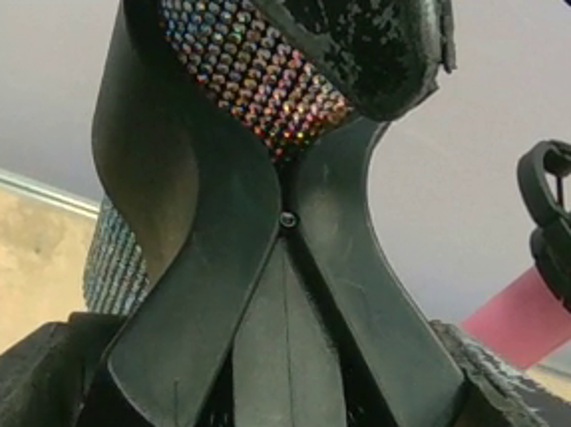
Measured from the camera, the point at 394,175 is 26.5 in away.
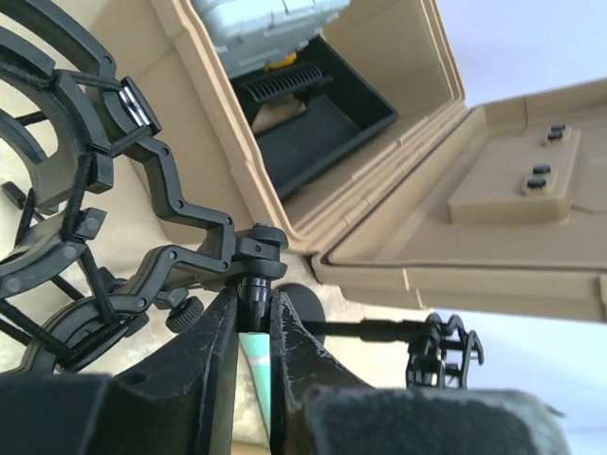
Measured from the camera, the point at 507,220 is 12.6 in away.
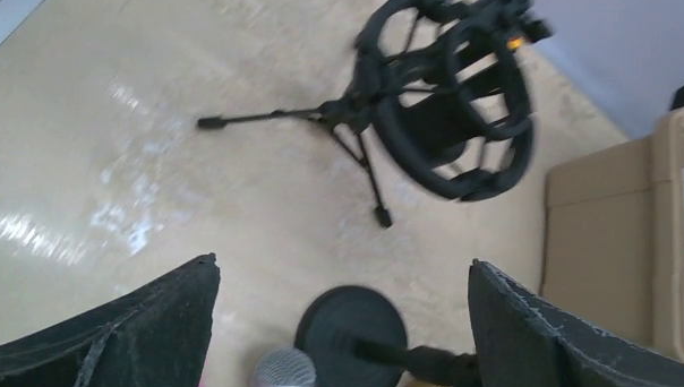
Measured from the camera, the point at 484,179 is 7.6 in away.
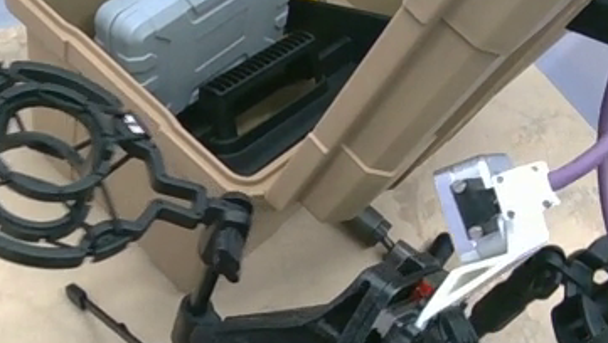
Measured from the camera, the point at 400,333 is 11.4 in away.
